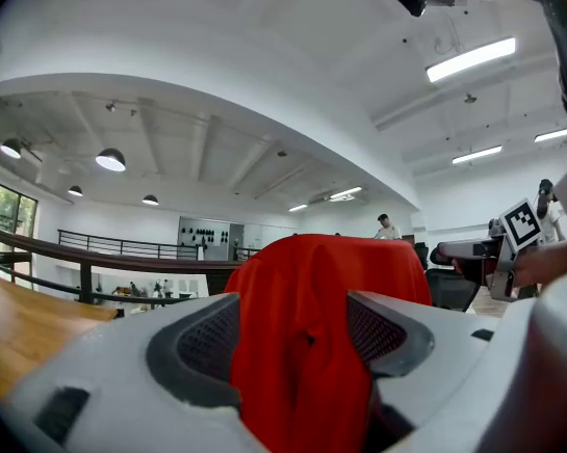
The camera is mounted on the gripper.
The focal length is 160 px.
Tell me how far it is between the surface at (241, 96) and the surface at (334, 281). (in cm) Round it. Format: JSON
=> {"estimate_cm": 156}
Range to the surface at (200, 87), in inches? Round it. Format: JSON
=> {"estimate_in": 35}
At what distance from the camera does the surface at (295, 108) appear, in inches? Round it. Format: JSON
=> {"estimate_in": 56}
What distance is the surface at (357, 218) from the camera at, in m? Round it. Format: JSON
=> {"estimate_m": 5.83}
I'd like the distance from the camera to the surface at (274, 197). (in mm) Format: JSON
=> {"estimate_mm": 7405}
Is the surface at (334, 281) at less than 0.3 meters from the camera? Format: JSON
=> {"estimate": true}
